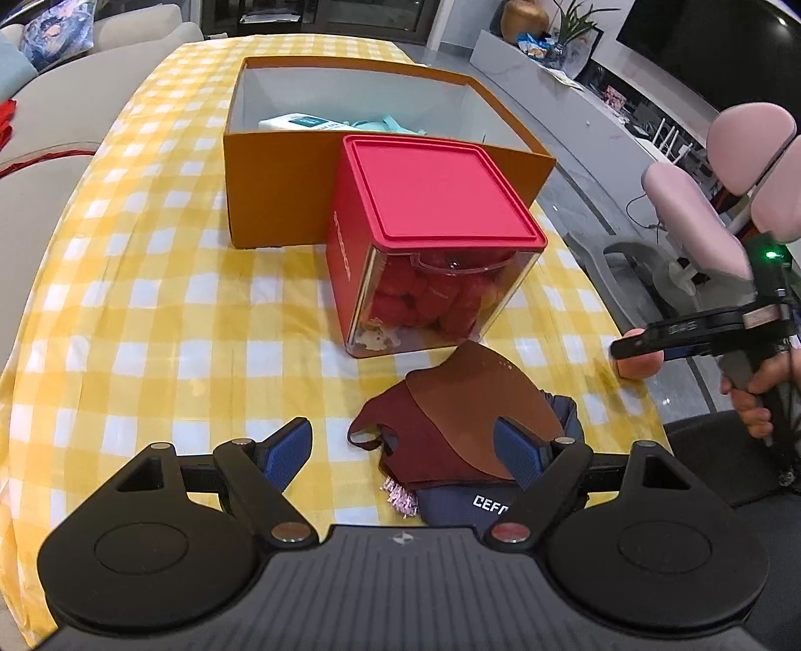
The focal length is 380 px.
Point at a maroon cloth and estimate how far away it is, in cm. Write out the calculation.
Pixel: (424, 459)
Endpoints: (394, 479), (441, 433)
Size in pixels = sqrt((441 - 394)**2 + (479 - 433)**2) = 66 px
True size ~ 4.2 cm
Distance = focal length * true size / size in pixels = 380 * 4.2 / 66 = 24.2 cm
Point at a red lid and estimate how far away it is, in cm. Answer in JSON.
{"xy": [429, 193], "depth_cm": 22.4}
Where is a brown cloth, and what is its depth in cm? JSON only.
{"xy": [476, 387], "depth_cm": 25.6}
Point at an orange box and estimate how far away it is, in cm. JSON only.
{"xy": [279, 175], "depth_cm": 25.2}
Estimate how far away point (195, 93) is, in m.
0.455
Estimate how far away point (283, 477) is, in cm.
10.5
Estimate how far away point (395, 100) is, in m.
0.414
